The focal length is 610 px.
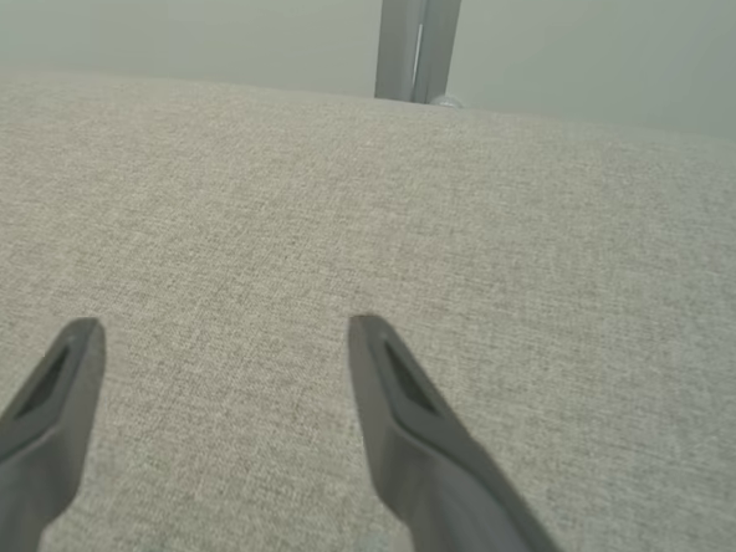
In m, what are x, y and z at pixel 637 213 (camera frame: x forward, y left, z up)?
(0.250, -0.093, 0.022)

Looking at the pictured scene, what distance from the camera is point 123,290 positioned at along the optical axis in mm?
188

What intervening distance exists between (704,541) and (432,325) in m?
0.078

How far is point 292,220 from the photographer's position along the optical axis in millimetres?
226

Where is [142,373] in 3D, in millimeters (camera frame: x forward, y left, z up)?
(162, 62, -28)

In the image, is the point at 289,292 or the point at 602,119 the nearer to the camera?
the point at 289,292

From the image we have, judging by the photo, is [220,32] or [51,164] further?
[220,32]

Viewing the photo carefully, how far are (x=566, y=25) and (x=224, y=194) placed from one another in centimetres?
42.6

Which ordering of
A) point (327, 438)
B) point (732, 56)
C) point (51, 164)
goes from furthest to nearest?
point (732, 56), point (51, 164), point (327, 438)

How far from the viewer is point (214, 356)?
17.0 centimetres

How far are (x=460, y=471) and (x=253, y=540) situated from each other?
69 mm

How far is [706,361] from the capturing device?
191 mm

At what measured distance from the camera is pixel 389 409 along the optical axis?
9.1 cm

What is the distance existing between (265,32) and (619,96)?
1.040ft

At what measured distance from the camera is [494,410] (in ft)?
0.552

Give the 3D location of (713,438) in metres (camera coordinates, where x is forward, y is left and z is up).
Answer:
(0.171, -0.081, -0.039)

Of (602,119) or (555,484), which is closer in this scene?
(555,484)

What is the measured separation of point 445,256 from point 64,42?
0.614 meters

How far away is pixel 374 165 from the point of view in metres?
0.263

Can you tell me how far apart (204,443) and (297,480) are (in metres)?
0.025

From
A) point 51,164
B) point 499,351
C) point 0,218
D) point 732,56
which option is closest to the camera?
point 499,351

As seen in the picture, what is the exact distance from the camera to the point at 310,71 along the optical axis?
610mm

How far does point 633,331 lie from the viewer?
0.647ft
